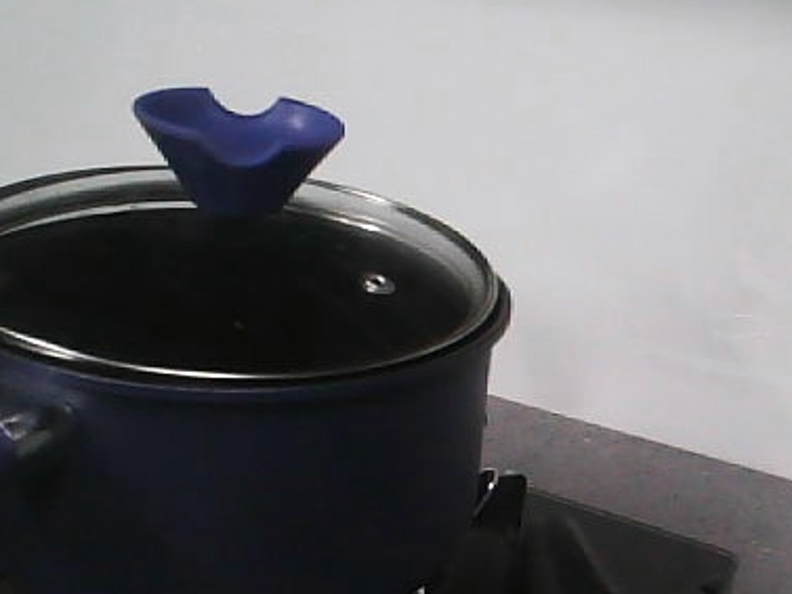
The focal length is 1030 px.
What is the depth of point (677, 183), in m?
0.528
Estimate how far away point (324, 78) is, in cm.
59.4
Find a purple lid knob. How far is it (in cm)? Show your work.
Pixel: (238, 164)
Opposite edges: (227, 215), (239, 113)
Apparent span = sqrt((239 - 227)^2 + (215 - 113)^2) = 103 px
Actual span ≈ 3.1 cm
Depth = focal length * actual span / apparent span = 1030 * 3.1 / 103 = 31.0 cm
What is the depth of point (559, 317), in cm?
58.0
